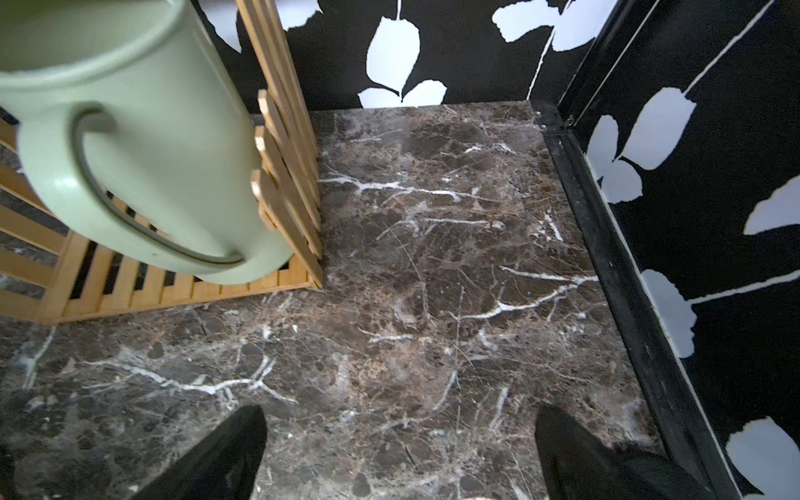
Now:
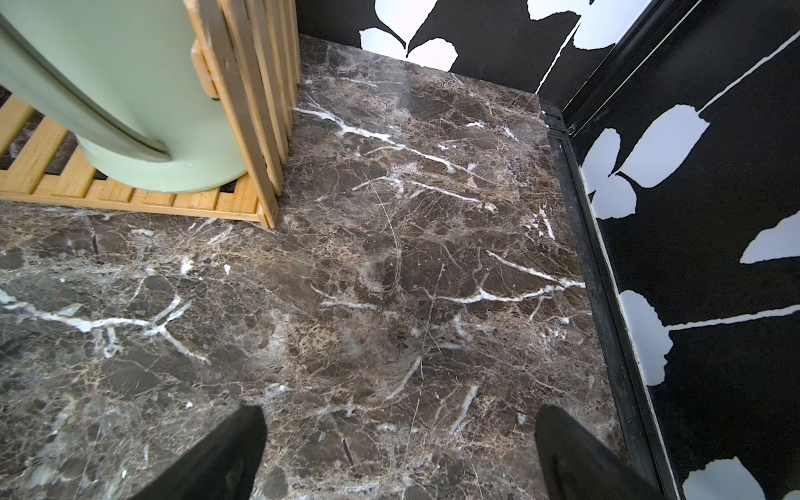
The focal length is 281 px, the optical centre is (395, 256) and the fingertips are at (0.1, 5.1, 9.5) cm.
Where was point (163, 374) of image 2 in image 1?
[268, 416]
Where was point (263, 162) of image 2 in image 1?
[305, 242]
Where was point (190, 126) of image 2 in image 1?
[255, 236]
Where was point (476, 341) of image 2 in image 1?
[501, 349]
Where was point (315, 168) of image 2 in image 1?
[343, 228]
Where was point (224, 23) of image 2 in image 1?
[271, 179]
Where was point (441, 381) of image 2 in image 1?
[475, 388]
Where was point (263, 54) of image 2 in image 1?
[294, 171]
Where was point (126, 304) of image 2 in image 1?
[233, 369]
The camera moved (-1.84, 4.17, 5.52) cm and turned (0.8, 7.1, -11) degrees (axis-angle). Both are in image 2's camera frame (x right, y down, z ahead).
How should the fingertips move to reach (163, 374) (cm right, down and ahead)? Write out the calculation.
Same point in image 1: (268, 416)
Lens distortion: small, but non-square pixels can throw off triangulation
Depth ≈ 20.0 cm
Right of the camera ≈ -16.7 cm
Down from the camera ≈ 7.9 cm
Offset = (right, down, depth) - fingertips = (-16.7, 7.9, 20.0) - (0.1, 5.1, 9.5) = (-16.8, 2.8, 10.5) cm
Is that point where the fingertips would close? no
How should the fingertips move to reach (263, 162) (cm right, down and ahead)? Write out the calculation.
Same point in image 1: (305, 242)
Lens distortion: small, but non-square pixels can throw off triangulation
Depth ≈ 21.1 cm
Right of the camera ≈ -10.0 cm
Down from the camera ≈ -6.6 cm
Offset = (right, down, depth) - fingertips = (-10.0, -6.6, 21.1) - (0.1, 5.1, 9.5) = (-10.1, -11.7, 11.6) cm
Is that point where the fingertips would close? no
